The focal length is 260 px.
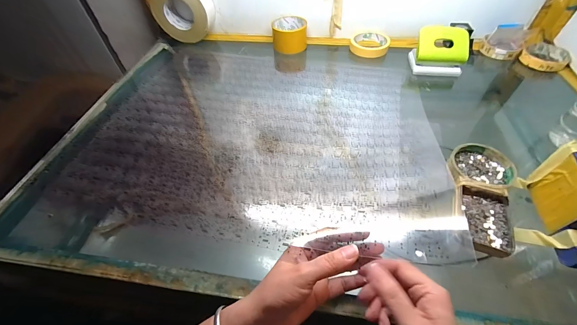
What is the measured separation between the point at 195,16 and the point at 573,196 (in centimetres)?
78.1

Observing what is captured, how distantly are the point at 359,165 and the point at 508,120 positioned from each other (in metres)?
0.642

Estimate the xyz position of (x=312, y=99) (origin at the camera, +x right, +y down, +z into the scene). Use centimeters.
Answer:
(5.0, -12.9, 52.4)

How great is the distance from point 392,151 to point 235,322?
12.03 inches

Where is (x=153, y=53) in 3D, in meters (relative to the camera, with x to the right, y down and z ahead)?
(-0.368, -0.298, 0.703)

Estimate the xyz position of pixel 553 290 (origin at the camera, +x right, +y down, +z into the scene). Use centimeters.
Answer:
(47.4, 23.0, 46.0)

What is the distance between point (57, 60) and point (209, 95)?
2.843 ft

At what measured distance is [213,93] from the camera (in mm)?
547

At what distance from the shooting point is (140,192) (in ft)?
1.277

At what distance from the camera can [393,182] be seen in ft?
1.064

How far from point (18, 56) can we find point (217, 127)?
43.67 inches

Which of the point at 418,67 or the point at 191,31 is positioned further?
the point at 191,31

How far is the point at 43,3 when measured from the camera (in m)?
0.889

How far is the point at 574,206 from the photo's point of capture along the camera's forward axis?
30.1 cm

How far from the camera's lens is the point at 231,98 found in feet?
1.756

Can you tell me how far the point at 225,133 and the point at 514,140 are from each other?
0.758 m

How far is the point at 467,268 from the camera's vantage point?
1.503ft

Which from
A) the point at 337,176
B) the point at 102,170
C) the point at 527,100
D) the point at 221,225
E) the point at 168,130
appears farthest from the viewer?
the point at 527,100

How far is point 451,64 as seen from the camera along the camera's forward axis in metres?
0.559

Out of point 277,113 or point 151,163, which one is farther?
point 277,113

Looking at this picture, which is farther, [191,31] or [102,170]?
[191,31]

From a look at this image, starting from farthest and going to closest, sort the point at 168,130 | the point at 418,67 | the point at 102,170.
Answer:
the point at 418,67 > the point at 168,130 > the point at 102,170

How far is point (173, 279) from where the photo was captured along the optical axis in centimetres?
31.6
